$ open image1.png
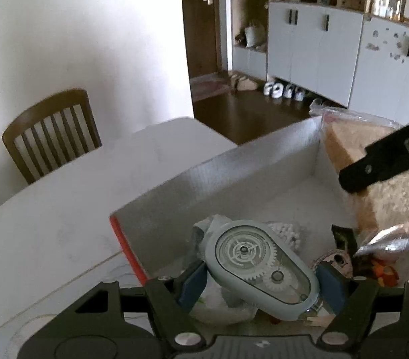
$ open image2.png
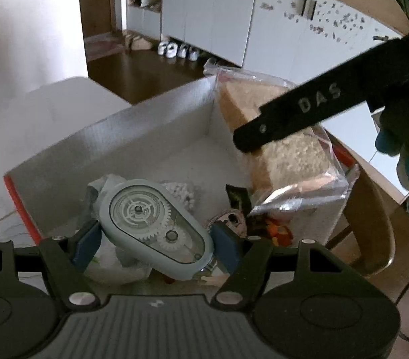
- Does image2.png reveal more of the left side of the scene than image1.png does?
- No.
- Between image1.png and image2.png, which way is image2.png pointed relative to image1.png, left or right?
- Right.
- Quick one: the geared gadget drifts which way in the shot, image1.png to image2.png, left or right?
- Left.
